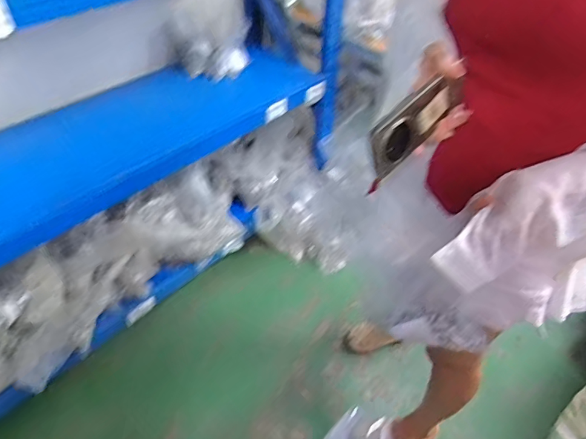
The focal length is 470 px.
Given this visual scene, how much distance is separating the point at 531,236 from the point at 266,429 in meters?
0.989

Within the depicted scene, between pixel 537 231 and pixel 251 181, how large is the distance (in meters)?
1.320

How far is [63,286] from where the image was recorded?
1.345 meters

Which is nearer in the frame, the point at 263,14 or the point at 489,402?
the point at 489,402

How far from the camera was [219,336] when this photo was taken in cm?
150.4

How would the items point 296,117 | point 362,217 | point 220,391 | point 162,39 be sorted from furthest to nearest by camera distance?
point 296,117 > point 362,217 > point 162,39 > point 220,391

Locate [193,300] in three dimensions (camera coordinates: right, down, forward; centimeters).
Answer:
(-32.5, 26.6, 156.7)

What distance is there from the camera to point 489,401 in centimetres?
144.5

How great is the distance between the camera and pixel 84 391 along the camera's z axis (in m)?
1.349

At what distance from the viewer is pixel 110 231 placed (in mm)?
1459

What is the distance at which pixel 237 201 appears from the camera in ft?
5.757

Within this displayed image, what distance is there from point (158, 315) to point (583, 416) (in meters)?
1.185

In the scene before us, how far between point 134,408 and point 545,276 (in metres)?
1.076

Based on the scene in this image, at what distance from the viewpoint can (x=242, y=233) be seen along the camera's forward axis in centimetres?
168.6

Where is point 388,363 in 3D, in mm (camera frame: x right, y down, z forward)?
(294, 445, 1420)

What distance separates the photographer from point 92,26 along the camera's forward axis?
53.56 inches

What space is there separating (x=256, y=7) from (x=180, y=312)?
1102 millimetres

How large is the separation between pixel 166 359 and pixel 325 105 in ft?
3.437

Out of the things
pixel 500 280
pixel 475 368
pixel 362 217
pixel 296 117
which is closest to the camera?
pixel 500 280

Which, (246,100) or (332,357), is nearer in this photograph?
(332,357)

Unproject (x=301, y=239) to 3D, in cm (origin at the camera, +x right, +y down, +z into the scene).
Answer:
(3.5, 7.7, 179.0)

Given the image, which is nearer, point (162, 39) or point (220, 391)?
point (220, 391)

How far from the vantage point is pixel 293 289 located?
1.687 meters
